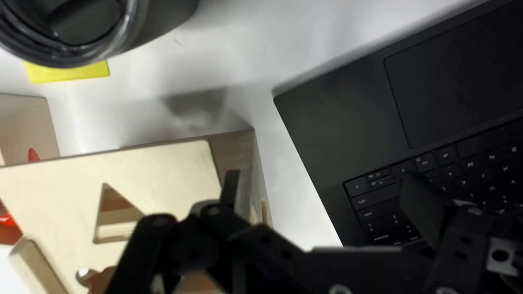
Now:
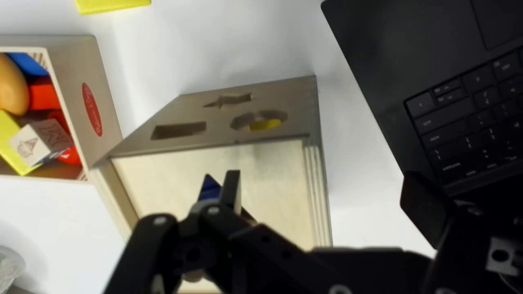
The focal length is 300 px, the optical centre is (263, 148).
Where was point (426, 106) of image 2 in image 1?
[361, 188]
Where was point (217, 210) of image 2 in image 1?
on the gripper
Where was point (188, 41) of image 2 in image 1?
[146, 113]
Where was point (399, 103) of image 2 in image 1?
[339, 184]
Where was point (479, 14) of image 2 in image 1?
[405, 120]
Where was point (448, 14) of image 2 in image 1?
[380, 118]
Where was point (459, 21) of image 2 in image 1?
[389, 124]
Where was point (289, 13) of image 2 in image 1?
[245, 100]
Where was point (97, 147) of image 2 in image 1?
hidden
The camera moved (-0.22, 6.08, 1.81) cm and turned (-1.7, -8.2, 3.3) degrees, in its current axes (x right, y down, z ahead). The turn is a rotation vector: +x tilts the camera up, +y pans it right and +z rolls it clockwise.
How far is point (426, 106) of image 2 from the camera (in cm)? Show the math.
Match in image 1: (361, 188)
Lens distortion: small
With the camera's turn undone = (361, 188) rotated by (1.7, 8.2, -3.3) degrees = (413, 174)
Disparity in y = 174 - 106 = 68 px
Pixels from centre = 174 - 148 = 26 px
Depth = (focal length * move down - pixels from centre * move ahead) / disparity = (300 * 6.08 - 26 * 1.81) / 68 = (1824 - 47.06) / 68 = 1776.94 / 68 = 26.1 cm
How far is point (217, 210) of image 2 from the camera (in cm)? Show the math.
Match in image 1: it moves with the camera, so can't triangulate
Depth: about 11.6 cm
